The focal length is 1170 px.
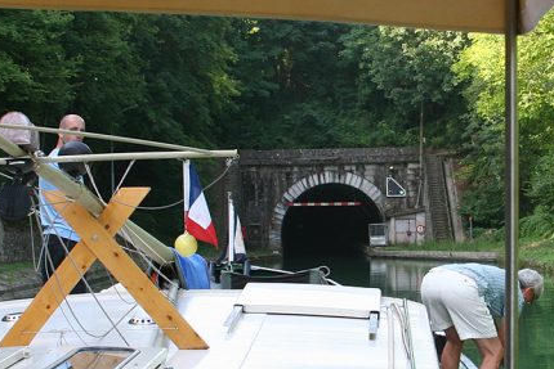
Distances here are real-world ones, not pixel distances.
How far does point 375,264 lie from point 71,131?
3296cm

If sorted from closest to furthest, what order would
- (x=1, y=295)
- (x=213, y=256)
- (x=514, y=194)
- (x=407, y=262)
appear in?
(x=514, y=194) → (x=1, y=295) → (x=213, y=256) → (x=407, y=262)

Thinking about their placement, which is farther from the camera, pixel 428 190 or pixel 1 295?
pixel 428 190

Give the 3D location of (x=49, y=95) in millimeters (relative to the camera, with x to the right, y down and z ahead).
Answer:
(-5299, -2089, 28465)

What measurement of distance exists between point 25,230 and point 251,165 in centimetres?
1362

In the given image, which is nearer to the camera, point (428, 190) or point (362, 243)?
point (428, 190)

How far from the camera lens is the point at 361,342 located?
6.36 metres

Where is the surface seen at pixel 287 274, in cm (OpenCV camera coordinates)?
(10, 82, 1067)

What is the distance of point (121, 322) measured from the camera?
6.01 m

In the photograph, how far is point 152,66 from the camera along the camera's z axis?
3676 centimetres

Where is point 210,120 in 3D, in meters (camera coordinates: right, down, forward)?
(-2.23, -2.20, 40.72)

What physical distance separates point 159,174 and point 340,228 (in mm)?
14589

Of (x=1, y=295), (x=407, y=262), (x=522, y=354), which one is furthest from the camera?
(x=407, y=262)

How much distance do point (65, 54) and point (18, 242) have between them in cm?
477

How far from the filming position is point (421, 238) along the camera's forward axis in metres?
40.0

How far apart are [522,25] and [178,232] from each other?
33818 millimetres

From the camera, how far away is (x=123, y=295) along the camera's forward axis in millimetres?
8063

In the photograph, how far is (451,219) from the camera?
131ft

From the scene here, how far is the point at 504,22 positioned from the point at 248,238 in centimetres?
4028

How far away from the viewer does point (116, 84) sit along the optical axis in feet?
106

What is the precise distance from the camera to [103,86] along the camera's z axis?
1257 inches

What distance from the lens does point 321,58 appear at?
4976cm

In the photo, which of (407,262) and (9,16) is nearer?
(9,16)
